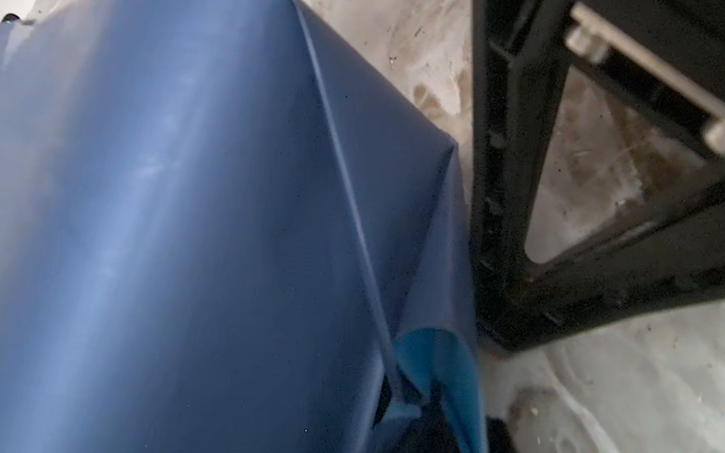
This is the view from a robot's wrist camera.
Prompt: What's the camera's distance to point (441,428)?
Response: approximately 91 millimetres

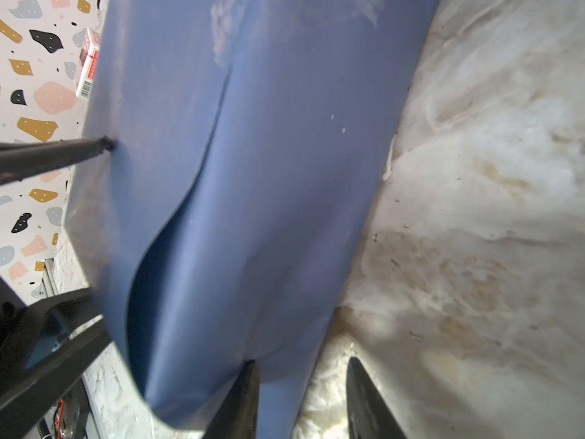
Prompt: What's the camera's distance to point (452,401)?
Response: approximately 87 millimetres

